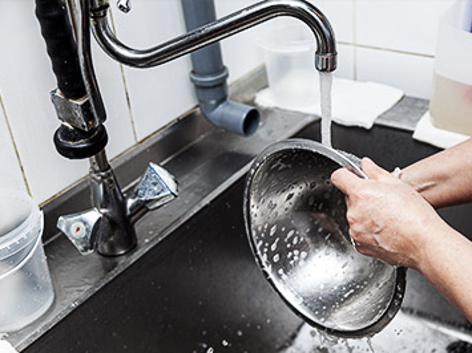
the white container located at (290, 64) distance from viewpoint ... 1.53 m
larger object (the white container located at (290, 64) vs the stainless steel bowl located at (315, 242)) ... the stainless steel bowl
measured depth of the stainless steel bowl located at (315, 242) ... 1.21 m
